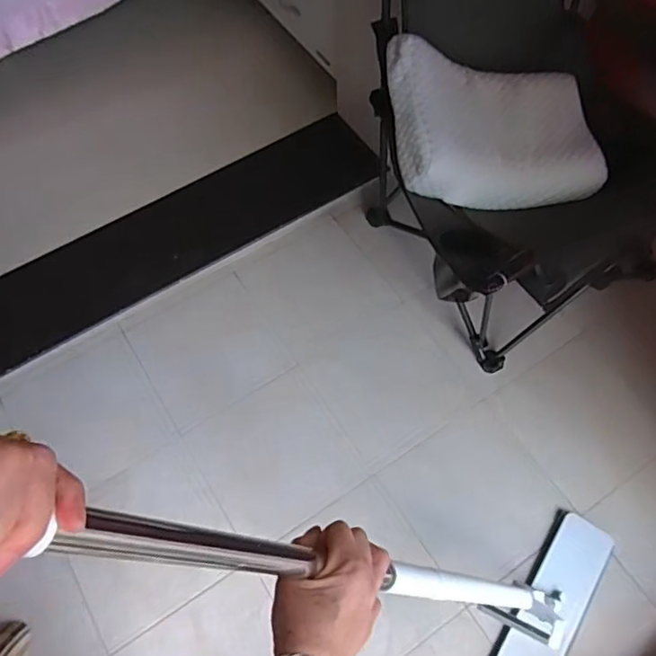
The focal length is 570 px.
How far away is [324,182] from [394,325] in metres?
0.458

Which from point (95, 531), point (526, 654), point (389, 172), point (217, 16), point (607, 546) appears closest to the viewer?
point (95, 531)

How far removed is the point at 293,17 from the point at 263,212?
0.568m

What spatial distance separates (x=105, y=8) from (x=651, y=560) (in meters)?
1.884

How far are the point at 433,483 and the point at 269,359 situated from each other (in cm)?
45.7

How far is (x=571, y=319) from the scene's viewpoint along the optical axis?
1344 mm

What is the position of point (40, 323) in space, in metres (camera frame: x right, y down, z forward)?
(-0.721, -0.010, 1.437)

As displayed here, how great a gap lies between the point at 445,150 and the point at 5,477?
0.878 metres

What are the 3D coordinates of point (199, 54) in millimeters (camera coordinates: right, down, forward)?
(-384, -821, 1716)

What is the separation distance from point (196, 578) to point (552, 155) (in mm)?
1078

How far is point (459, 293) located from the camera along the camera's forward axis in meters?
0.943

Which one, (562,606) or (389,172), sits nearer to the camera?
(562,606)

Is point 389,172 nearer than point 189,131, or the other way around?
point 389,172

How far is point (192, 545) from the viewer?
12.86 inches

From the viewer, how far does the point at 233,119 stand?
5.832 ft

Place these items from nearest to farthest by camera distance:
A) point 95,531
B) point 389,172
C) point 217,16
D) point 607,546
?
point 95,531, point 607,546, point 389,172, point 217,16

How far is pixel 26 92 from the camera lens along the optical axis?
1591 mm

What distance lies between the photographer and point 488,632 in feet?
3.436

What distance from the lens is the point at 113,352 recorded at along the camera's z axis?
132.4 centimetres

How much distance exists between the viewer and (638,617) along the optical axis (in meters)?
1.060

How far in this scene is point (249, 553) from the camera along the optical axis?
1.204ft

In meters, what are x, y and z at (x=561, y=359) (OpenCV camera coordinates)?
(0.530, 0.070, 1.300)
